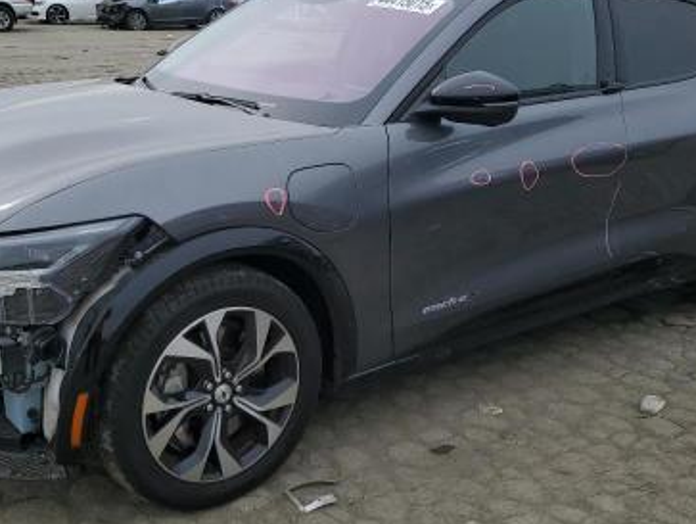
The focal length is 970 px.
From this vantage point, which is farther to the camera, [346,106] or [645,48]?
[645,48]

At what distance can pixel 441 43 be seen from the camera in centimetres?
349

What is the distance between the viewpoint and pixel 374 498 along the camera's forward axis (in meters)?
3.23

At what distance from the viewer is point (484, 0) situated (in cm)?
365

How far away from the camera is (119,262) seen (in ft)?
8.97

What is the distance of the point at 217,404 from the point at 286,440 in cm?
33

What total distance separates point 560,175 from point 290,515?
1.66m

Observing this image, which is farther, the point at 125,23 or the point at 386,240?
the point at 125,23

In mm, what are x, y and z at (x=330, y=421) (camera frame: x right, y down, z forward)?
(-67, 606, 3726)

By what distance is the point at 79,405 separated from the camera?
270 cm

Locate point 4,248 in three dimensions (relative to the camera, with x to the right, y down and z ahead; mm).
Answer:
(-939, -37, 2633)

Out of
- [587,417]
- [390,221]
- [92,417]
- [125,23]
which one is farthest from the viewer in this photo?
[125,23]

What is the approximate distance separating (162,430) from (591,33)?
2.45 meters

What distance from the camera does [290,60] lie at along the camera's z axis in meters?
3.77

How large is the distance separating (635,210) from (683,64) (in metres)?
0.78

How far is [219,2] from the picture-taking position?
3045cm

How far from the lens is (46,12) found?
31072mm

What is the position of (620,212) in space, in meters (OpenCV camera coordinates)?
(1.14, -0.21, 4.10)

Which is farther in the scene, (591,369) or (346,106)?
(591,369)

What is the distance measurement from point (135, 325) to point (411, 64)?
1.40m

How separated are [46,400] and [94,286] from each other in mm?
344

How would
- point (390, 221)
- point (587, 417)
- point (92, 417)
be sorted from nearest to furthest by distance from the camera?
point (92, 417) < point (390, 221) < point (587, 417)

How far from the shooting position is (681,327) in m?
4.83
